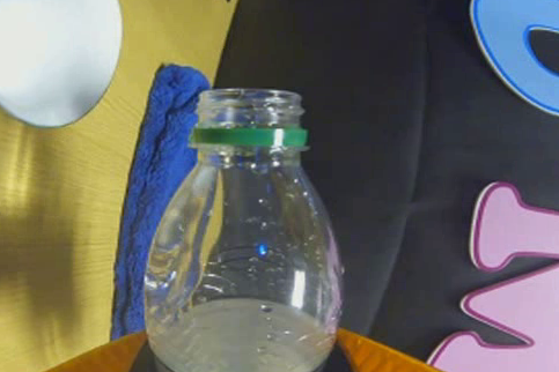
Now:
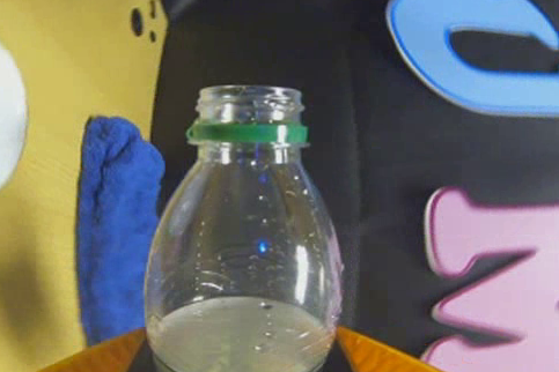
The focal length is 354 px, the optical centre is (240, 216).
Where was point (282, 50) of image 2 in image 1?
[358, 25]
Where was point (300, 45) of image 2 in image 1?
[377, 18]
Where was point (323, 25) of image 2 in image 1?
[402, 2]
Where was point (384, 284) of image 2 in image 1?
[421, 270]
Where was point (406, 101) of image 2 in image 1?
[476, 89]
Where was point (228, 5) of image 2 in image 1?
out of view
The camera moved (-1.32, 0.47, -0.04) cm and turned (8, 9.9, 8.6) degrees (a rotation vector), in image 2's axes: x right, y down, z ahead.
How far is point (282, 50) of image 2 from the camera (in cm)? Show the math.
In image 1: (358, 25)
Lens distortion: too large to triangulate
Depth by eye ≈ 52.2 cm
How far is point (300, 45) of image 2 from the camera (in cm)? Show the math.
In image 1: (377, 18)
Lens distortion: too large to triangulate
Depth by eye ≈ 51.3 cm
